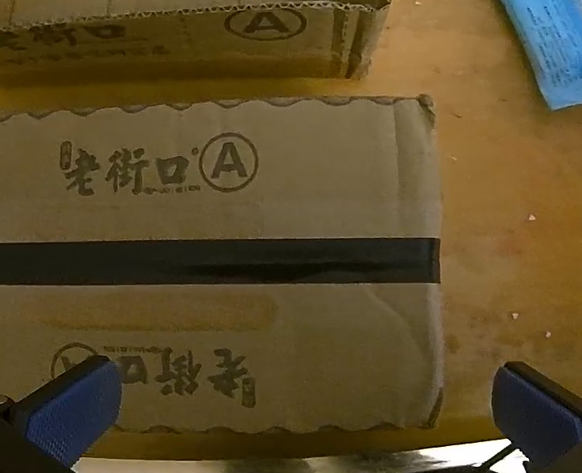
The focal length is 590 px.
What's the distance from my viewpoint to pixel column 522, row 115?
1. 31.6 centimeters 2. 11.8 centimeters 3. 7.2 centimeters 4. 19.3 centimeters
1
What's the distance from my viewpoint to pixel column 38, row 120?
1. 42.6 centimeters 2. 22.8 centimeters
2
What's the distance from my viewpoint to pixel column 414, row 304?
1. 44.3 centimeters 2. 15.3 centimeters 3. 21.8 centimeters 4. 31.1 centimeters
3
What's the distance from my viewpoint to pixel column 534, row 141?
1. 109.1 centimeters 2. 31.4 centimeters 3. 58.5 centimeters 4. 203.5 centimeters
2
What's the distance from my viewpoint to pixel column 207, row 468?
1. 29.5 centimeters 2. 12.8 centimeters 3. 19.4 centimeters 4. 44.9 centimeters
1
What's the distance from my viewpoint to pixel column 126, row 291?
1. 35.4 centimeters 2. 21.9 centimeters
2
